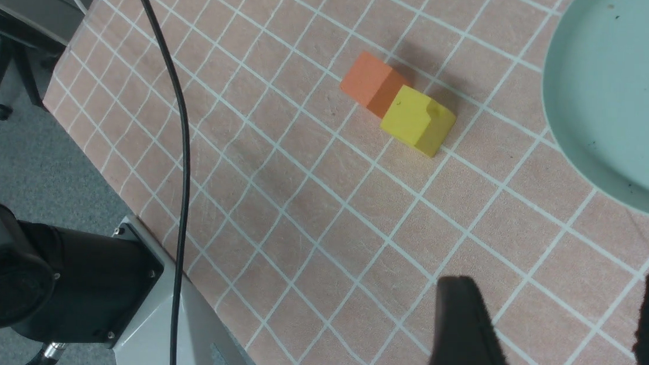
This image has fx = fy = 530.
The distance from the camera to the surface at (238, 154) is 52.0 centimeters.
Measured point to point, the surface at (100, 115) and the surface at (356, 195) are 40.1 centimeters apart.
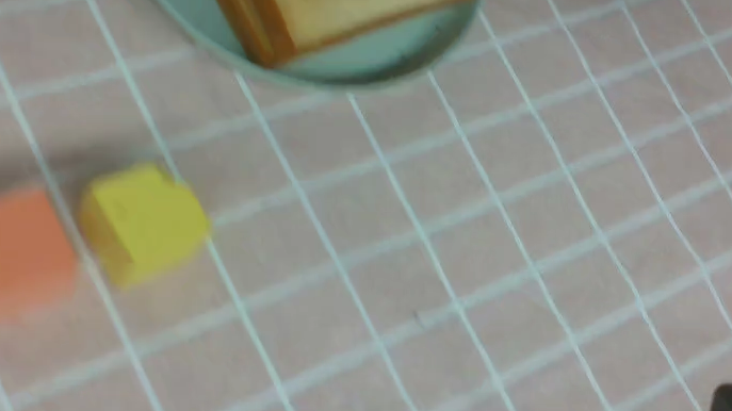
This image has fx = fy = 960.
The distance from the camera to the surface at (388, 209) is 44.2 centimeters.
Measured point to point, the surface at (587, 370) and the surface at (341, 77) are 18.1 centimeters apart.
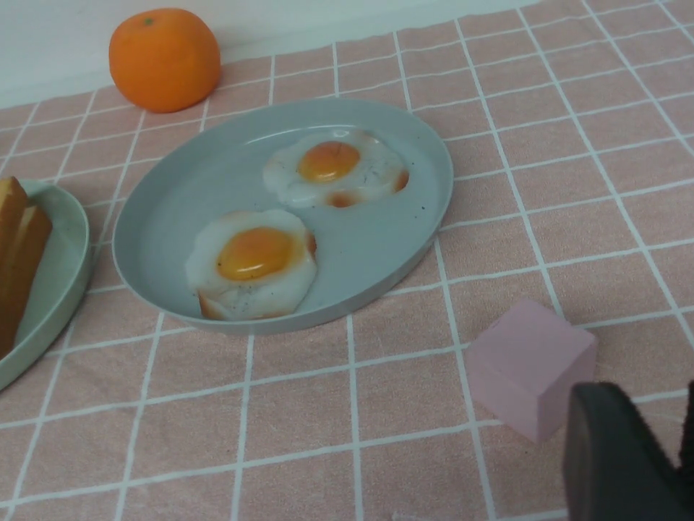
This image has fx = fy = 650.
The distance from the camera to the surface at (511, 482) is 23.6 centimeters.
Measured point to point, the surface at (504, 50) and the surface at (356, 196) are 17.9 centimeters apart.
